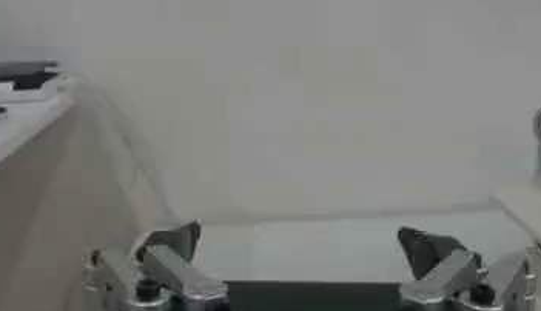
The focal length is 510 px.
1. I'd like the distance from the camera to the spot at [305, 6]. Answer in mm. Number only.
619
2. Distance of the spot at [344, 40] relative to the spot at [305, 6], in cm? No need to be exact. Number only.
6
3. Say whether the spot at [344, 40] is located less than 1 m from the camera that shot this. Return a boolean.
True
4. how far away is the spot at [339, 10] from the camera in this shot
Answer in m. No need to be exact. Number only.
0.62
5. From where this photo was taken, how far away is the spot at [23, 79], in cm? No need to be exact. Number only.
60
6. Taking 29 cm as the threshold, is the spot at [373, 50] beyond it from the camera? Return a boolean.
True
